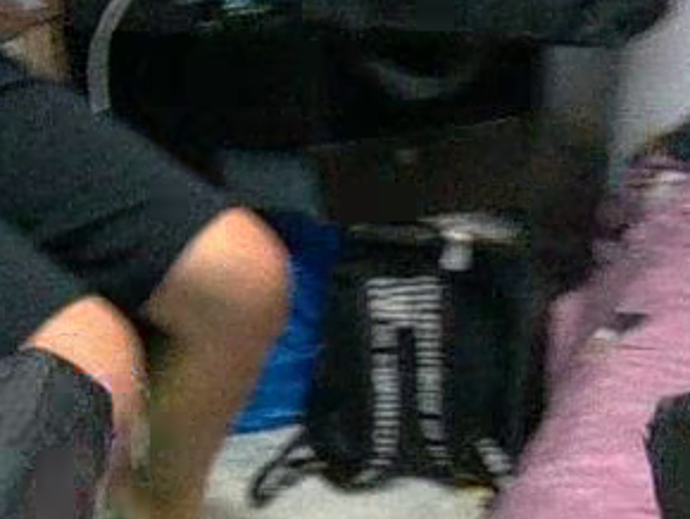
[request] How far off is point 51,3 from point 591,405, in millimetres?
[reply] 618 millimetres
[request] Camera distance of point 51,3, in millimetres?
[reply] 921 millimetres
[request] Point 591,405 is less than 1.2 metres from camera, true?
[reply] yes
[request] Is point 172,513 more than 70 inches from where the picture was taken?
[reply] no
